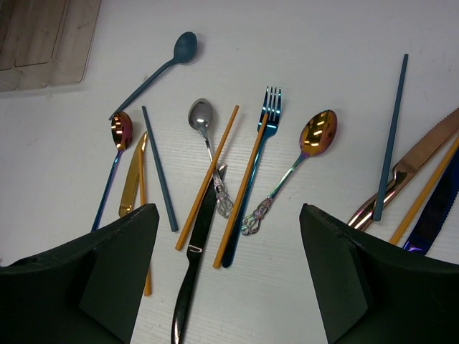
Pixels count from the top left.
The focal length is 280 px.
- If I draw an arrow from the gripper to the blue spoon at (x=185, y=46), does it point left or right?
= left
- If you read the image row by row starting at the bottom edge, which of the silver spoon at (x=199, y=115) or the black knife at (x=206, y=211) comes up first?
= the black knife
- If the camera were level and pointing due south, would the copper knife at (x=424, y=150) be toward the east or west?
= west
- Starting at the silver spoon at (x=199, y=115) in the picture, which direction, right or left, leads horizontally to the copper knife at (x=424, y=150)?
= right
